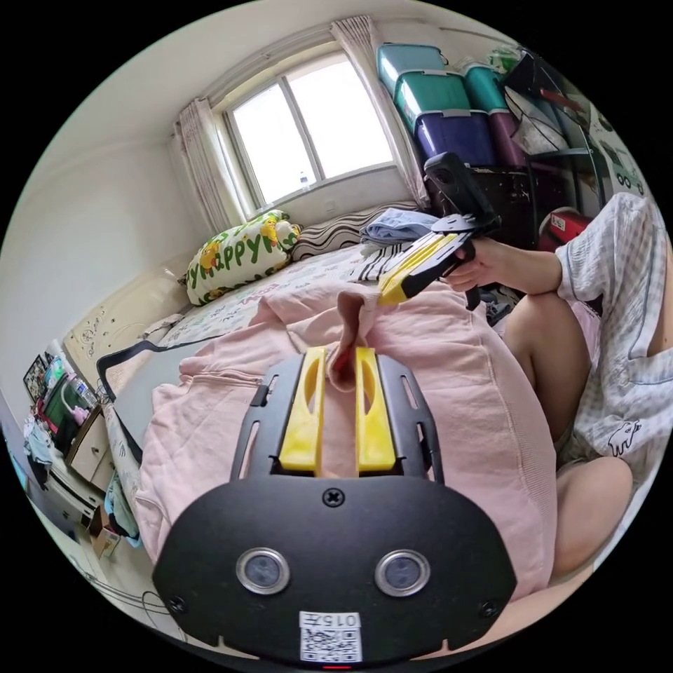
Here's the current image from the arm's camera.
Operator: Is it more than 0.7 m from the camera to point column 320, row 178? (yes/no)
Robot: yes
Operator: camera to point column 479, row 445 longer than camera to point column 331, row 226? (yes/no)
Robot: no
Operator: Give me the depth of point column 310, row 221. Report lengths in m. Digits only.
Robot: 1.68
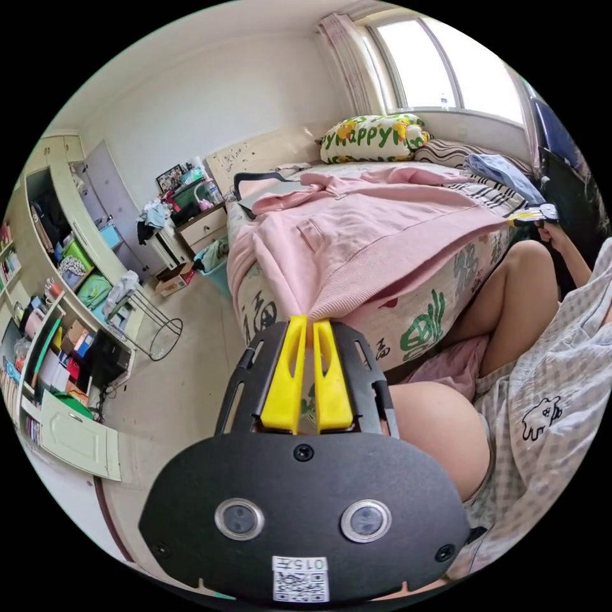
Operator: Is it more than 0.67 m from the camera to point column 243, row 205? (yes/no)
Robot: yes
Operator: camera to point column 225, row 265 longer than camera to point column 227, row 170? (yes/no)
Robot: no
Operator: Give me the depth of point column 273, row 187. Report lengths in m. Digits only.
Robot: 1.31
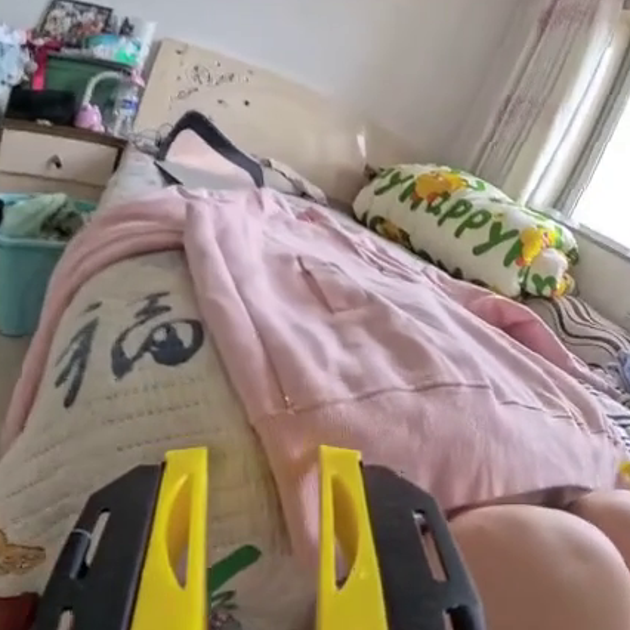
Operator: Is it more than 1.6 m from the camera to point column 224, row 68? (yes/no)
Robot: yes
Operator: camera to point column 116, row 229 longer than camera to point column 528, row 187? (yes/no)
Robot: no
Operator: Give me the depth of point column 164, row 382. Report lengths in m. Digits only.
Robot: 0.20
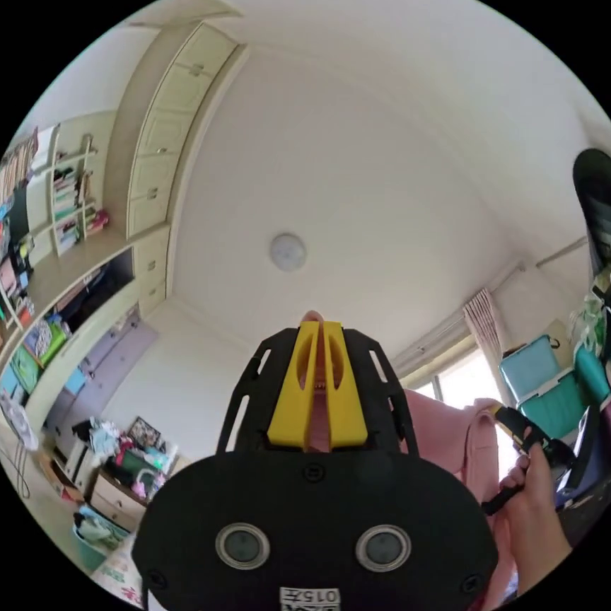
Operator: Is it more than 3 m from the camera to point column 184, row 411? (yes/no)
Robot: no
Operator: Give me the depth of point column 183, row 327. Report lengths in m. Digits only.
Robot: 2.87
